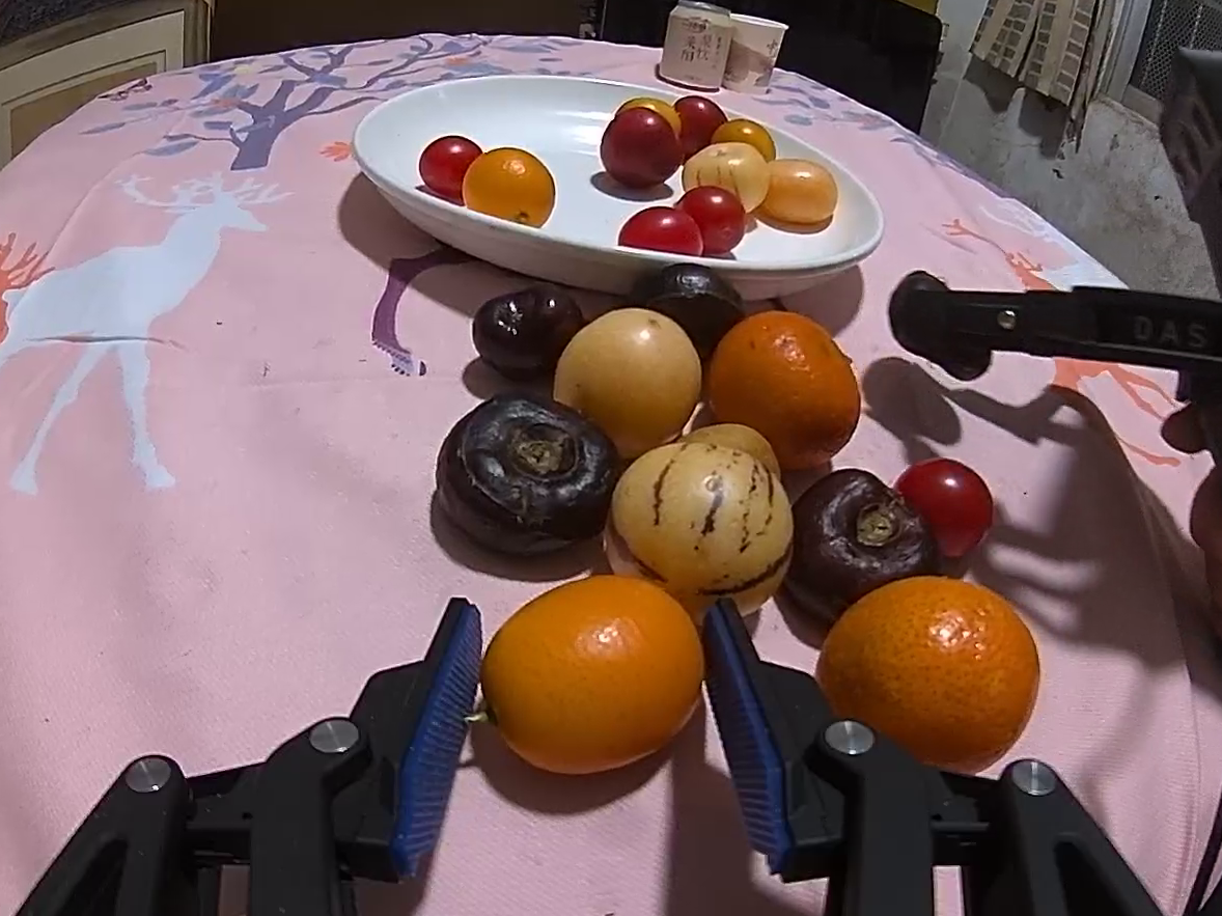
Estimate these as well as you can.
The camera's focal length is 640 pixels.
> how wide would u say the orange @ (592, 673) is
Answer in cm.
roughly 3.9 cm
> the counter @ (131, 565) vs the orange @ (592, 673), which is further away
It would be the counter.
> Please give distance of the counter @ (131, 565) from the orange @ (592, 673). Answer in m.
0.115 m
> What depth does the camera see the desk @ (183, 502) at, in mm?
It's 141 mm away.
